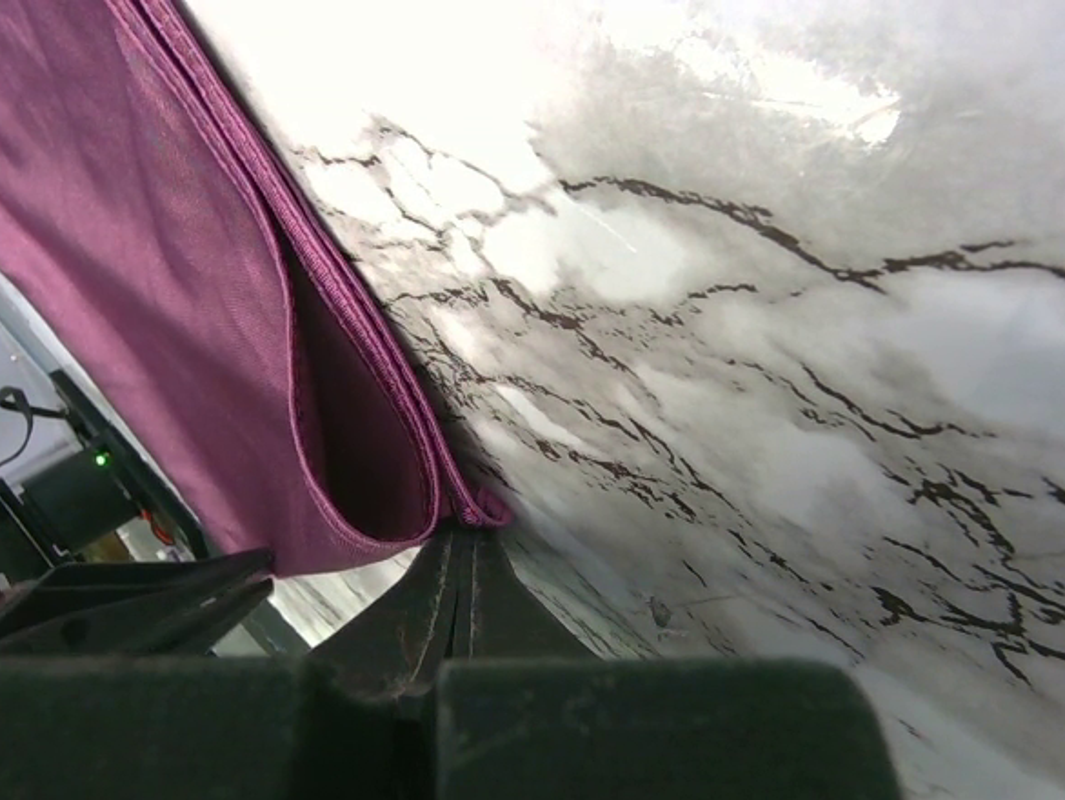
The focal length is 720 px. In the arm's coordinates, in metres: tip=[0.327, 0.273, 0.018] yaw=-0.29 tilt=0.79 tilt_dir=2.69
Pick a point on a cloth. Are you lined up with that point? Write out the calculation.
Cloth: at (86, 144)
Spot straight below the gripper: (480, 525)
Gap right in the picture: about -0.139 m
Gap up in the picture: about 0.046 m
Picture right, in the arm's axes = (cos(yaw), sin(yaw)) = (cos(-0.29), sin(-0.29)) = (0.958, -0.286)
Picture up, in the arm's axes = (-sin(yaw), cos(yaw)) = (0.286, 0.958)
Move = gap right * picture right + gap up * picture up = -0.139 * (0.958, -0.286) + 0.046 * (0.286, 0.958) = (-0.120, 0.084) m
New position = tip + move = (0.327, 0.273) + (-0.120, 0.084) = (0.207, 0.357) m
Distance to move = sqrt((-0.120)^2 + 0.084^2) = 0.146 m
Lined up (within 0.02 m)? 0.146 >= 0.02, so no
